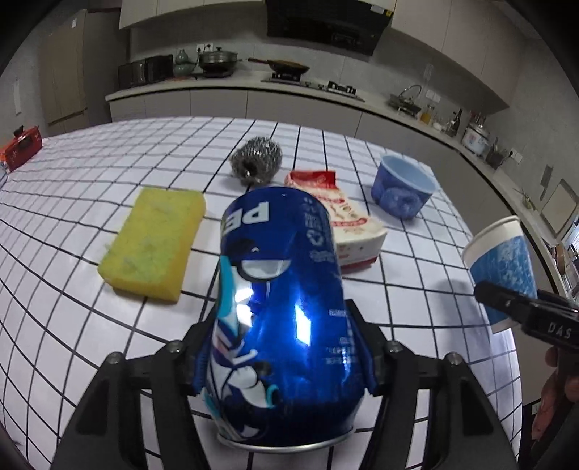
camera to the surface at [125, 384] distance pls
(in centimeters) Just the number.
5.3
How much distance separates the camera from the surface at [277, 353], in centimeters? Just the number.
7.0
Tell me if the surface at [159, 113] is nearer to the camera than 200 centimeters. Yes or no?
Yes
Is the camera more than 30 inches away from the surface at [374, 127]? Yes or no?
Yes
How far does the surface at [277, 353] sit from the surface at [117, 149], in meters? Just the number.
0.422
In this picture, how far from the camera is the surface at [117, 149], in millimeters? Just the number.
286
